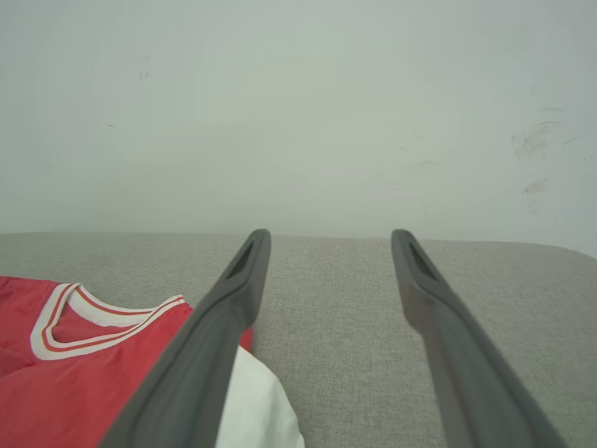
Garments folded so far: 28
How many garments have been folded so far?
28 garments
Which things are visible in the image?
A garment, gripper fingers, a grey surface and a wall.
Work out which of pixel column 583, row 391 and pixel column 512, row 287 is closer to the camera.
pixel column 583, row 391
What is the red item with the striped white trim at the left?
It is a garment with a ribbed neckline.
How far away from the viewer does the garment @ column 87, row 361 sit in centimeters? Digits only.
24
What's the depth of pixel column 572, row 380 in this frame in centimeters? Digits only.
21
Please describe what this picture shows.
Two dark gripper fingers extend over a grey surface on which a red and white garment lies, with a pale wall in the background.
